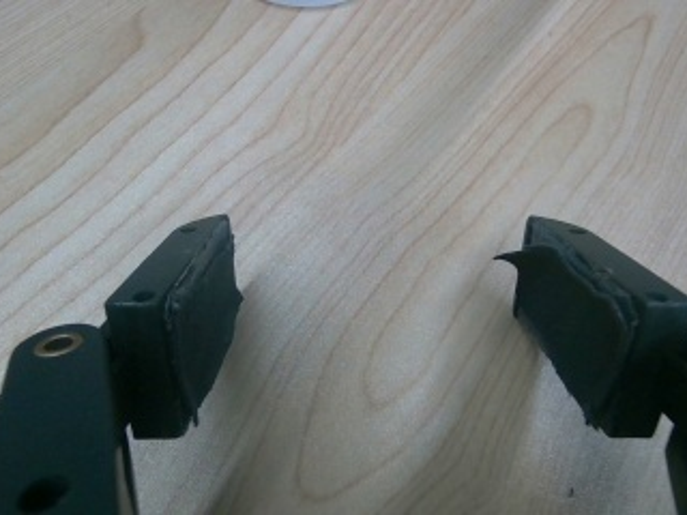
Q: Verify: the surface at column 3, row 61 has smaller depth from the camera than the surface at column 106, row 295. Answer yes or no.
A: No.
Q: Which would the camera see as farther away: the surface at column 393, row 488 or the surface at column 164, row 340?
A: surface at column 393, row 488
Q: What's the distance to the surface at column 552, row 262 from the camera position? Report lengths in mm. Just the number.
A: 83
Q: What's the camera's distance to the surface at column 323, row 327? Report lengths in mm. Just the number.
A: 103
